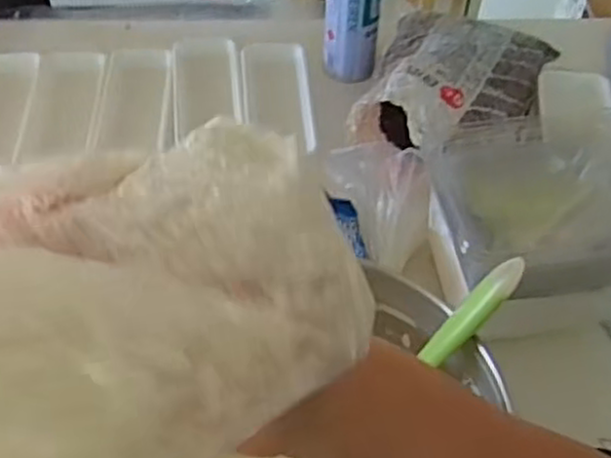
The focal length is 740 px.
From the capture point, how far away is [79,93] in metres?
0.901

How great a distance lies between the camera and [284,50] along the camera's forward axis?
958 millimetres

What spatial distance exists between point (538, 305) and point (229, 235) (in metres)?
0.591

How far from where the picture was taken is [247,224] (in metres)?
0.167

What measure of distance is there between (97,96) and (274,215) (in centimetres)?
78.5

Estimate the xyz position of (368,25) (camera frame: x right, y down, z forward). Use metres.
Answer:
(0.075, -0.239, 0.888)

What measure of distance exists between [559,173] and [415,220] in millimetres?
139

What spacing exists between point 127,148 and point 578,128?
19.63 inches

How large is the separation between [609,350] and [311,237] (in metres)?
0.603

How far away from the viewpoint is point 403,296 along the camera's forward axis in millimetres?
502

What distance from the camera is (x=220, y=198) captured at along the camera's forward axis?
0.564ft

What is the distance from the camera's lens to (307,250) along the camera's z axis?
164 millimetres

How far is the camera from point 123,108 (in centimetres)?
89.0

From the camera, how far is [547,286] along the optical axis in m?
0.704

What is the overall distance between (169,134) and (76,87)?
142mm

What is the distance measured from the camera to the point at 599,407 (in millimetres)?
685

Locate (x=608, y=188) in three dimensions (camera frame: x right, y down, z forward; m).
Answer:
(0.271, -0.036, 0.667)

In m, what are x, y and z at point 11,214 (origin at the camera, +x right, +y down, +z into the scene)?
(-0.068, -0.003, 0.173)
